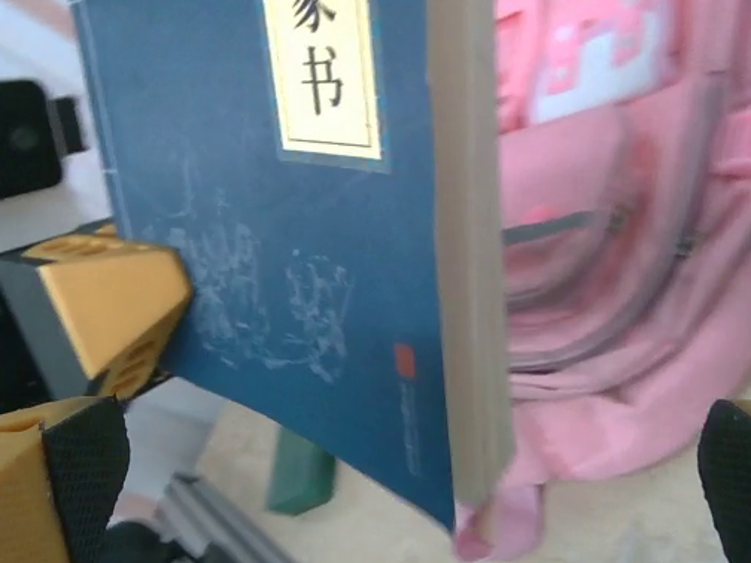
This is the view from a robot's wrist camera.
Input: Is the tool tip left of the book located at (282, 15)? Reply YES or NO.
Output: NO.
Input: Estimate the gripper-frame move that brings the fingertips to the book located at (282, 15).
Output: Left by 2.5 cm / up by 6.0 cm / forward by 4.2 cm.
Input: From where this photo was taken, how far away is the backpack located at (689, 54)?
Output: 33.1 cm.
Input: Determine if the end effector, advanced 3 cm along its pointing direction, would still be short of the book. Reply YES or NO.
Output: YES.
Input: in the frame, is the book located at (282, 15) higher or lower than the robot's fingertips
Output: Higher.
